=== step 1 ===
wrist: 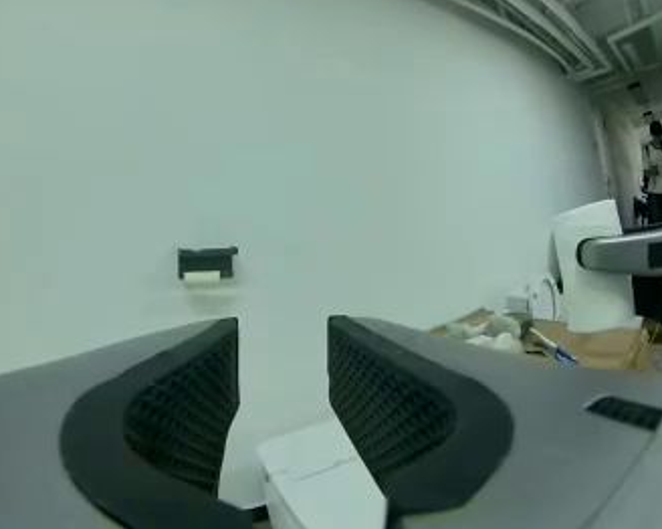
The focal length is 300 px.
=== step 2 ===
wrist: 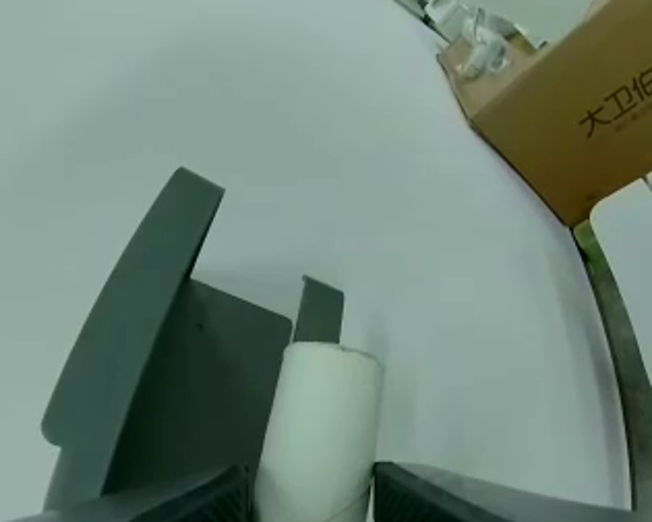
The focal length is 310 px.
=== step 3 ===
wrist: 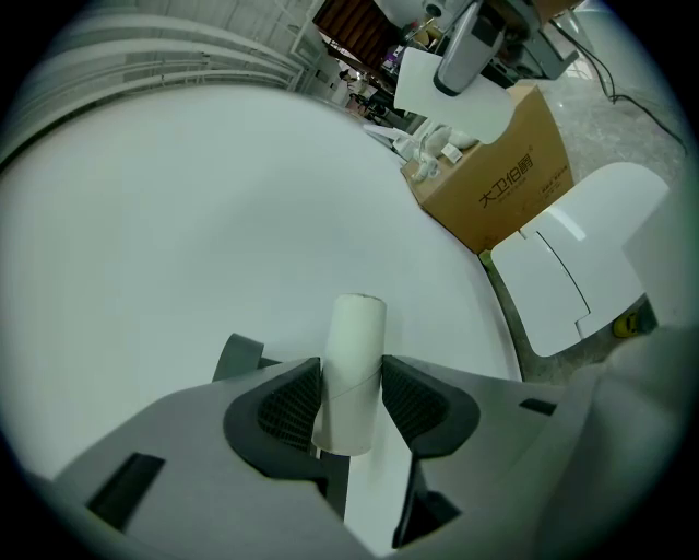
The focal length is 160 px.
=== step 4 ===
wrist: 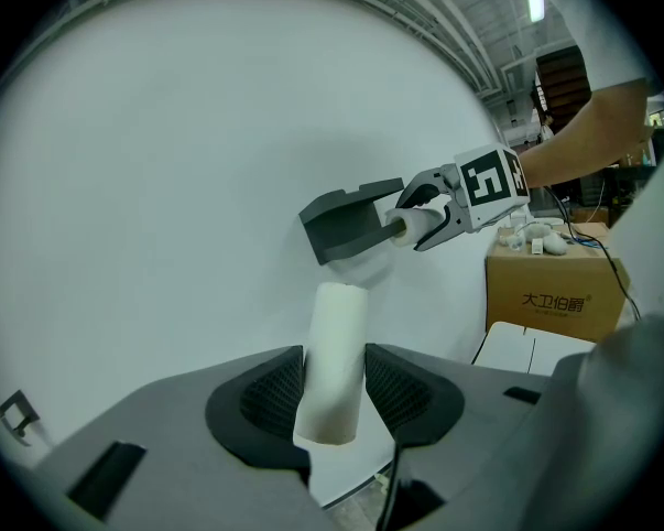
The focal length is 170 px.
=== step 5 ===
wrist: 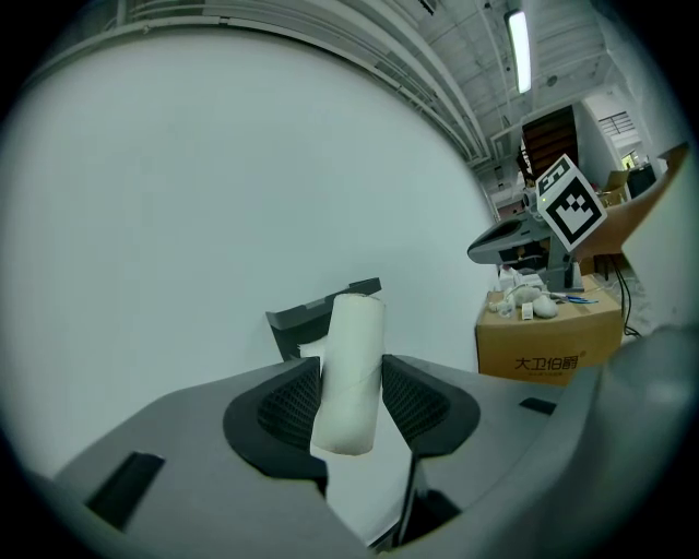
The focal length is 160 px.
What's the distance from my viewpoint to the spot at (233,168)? 0.24 metres.
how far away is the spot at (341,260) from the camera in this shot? 0.34 metres.
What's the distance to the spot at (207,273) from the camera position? 0.20 metres.
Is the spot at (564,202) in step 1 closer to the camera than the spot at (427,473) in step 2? No.
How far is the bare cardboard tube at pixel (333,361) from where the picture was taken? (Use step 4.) 0.09 metres.
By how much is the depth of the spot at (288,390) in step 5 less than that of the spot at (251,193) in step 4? 0.18 metres.
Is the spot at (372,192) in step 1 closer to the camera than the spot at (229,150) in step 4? No.
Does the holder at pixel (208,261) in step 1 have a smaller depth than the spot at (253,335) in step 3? No.
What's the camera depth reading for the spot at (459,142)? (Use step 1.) 1.56 metres.
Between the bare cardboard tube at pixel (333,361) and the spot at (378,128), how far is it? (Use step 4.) 0.51 metres.
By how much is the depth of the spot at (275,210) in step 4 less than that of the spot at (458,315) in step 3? 0.15 metres.
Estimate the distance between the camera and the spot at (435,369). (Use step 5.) 0.07 metres.
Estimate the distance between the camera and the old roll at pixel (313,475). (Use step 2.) 0.08 metres.
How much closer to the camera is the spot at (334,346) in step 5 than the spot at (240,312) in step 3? 0.05 metres.
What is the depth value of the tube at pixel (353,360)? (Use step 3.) 0.10 metres.
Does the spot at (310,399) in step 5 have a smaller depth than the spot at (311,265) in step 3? Yes.
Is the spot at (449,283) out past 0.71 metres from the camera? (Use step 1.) Yes.
